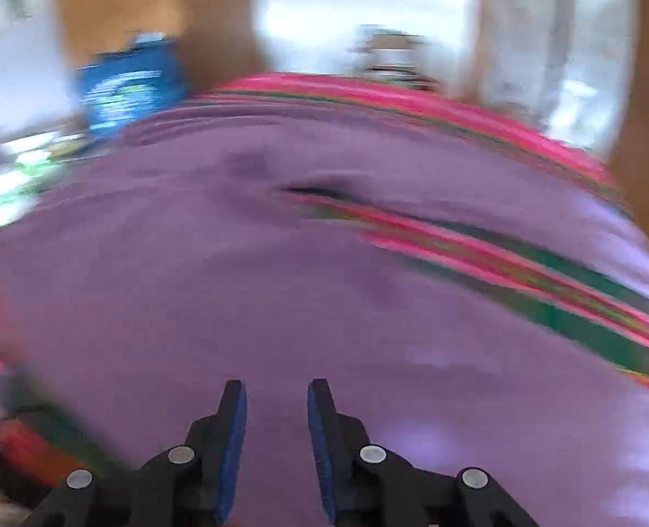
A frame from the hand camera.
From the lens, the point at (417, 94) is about 59.5 cm away.
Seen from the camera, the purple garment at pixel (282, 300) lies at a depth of 20.1 cm.
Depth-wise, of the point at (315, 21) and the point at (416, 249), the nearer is the point at (416, 249).
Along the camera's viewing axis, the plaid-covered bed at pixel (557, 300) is 22.3 cm out.
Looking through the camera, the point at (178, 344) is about 18.0 cm away.
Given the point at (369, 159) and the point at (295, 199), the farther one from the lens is the point at (369, 159).
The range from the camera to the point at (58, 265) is 22.7 cm.
